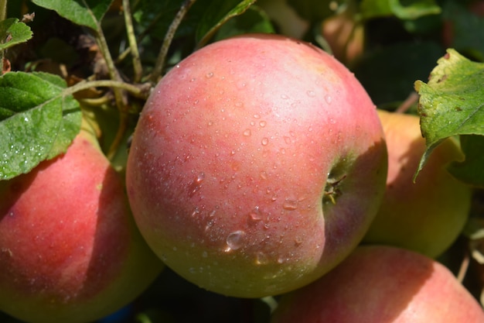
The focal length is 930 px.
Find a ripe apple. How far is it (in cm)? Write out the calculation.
Position in the image: (256, 166)
Edges: (175, 269), (337, 62)
Apparent size = sqrt((337 - 175)^2 + (269 - 62)^2) = 263 px
Actual size ≈ 7.3 cm
Depth = focal length * actual size / apparent size = 930 * 7.3 / 263 = 25.8 cm
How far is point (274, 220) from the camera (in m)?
0.25
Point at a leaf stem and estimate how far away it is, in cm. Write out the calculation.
Position in the image: (110, 84)
Edges: (64, 90), (149, 88)
Apparent size = sqrt((149 - 64)^2 + (90 - 88)^2) = 85 px
Actual size ≈ 2.6 cm
Depth = focal length * actual size / apparent size = 930 * 2.6 / 85 = 28.4 cm
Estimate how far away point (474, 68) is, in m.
0.27
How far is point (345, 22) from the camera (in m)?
0.41
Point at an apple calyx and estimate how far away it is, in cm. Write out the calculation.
Position in the image: (332, 189)
Edges: (325, 203), (345, 173)
Apparent size = sqrt((345 - 325)^2 + (203 - 173)^2) = 36 px
Actual size ≈ 1.0 cm
Depth = focal length * actual size / apparent size = 930 * 1.0 / 36 = 25.8 cm
